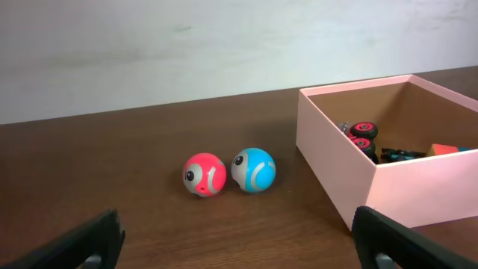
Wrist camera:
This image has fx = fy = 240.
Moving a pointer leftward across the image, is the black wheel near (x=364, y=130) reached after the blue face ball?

No

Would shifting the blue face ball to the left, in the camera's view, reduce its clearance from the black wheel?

No

